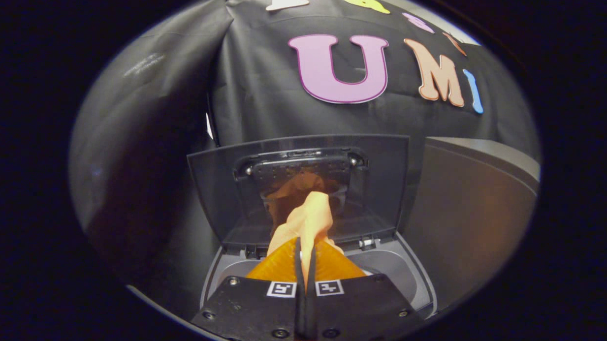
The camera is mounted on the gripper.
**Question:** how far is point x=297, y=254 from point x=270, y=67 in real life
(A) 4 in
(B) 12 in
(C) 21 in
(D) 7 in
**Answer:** C

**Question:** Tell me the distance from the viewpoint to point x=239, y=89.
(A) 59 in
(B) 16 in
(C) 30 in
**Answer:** B

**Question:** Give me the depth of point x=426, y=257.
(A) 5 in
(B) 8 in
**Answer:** B

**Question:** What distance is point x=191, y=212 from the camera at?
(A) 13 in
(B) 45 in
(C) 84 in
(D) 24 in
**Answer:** A

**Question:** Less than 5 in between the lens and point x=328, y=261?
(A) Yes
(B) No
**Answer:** A

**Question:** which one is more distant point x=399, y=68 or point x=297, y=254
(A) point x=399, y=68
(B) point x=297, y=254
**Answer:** A

